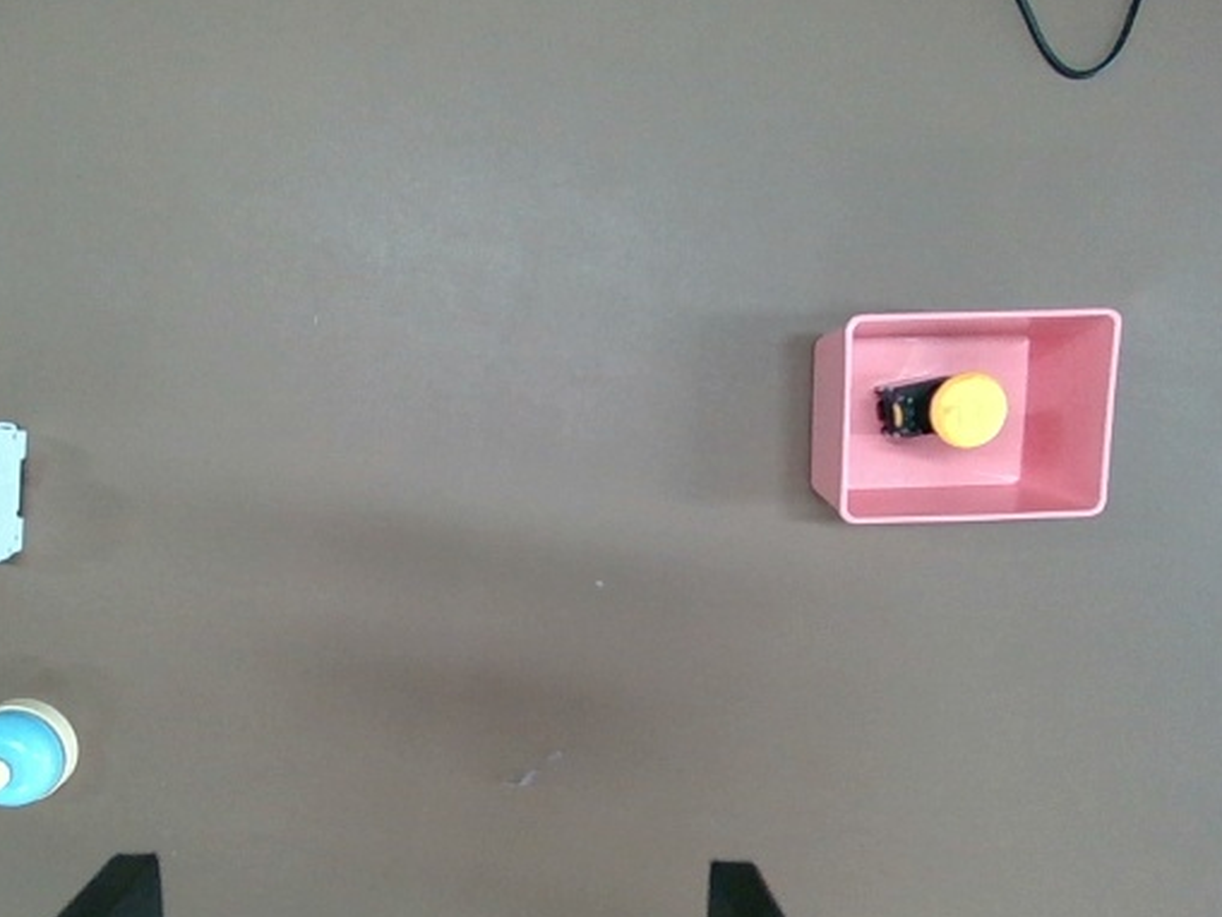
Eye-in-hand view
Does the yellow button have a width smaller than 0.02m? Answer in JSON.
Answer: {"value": false}
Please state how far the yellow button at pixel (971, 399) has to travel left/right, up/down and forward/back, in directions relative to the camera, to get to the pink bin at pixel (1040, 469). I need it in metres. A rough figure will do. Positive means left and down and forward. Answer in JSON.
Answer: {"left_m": -0.08, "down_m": 0.03, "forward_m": 0.07}
